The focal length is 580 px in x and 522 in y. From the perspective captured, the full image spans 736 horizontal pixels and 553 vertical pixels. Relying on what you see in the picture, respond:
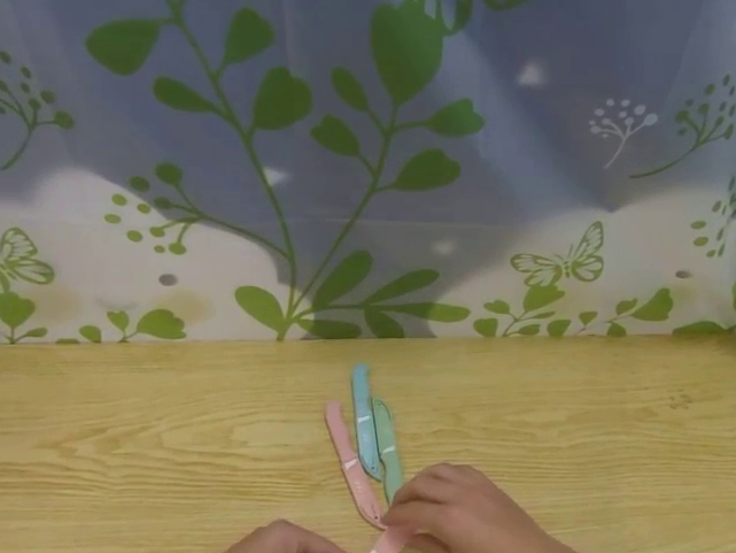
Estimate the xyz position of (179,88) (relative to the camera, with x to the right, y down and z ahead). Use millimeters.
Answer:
(-152, -168, 489)

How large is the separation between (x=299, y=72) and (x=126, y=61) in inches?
5.28

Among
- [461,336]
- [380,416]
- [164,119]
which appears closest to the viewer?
[164,119]

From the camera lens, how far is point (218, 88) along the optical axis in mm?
490

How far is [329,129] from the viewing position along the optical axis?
0.52m

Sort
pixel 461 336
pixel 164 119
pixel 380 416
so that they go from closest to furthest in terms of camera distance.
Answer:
pixel 164 119 → pixel 380 416 → pixel 461 336

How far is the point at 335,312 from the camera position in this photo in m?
0.69

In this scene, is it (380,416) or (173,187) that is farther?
(380,416)

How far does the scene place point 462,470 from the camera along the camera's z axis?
43.1 cm

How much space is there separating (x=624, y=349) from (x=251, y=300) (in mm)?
485

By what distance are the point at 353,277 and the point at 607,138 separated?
0.978 feet

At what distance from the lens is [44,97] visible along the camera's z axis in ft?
1.63

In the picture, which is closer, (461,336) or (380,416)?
(380,416)

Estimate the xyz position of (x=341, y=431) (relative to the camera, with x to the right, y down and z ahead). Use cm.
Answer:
(-2.8, 18.1, 59.7)

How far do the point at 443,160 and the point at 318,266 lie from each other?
0.628 ft

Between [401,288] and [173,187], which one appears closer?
[173,187]

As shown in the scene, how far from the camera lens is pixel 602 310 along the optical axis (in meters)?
0.71

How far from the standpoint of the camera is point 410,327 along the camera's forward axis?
28.44 inches

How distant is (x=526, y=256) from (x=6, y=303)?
583mm

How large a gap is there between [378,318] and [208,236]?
0.23 metres

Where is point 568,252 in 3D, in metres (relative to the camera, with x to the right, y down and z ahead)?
(0.218, -0.029, 0.627)

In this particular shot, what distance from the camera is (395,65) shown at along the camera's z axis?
1.549 ft

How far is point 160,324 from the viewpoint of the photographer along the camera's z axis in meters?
0.69
